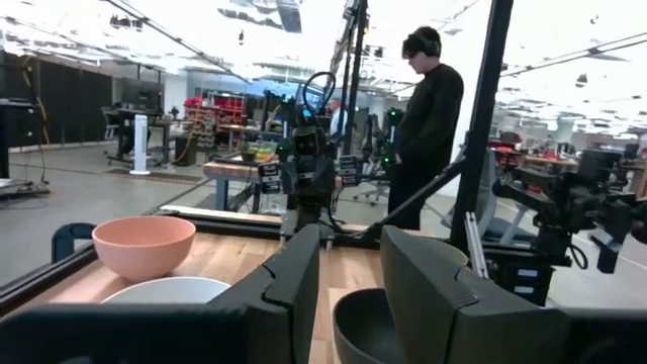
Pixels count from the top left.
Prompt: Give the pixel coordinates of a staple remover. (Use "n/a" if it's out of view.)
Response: n/a

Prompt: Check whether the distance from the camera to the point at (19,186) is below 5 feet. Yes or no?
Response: no

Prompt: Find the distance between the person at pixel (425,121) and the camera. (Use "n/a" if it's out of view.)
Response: 5.2 feet

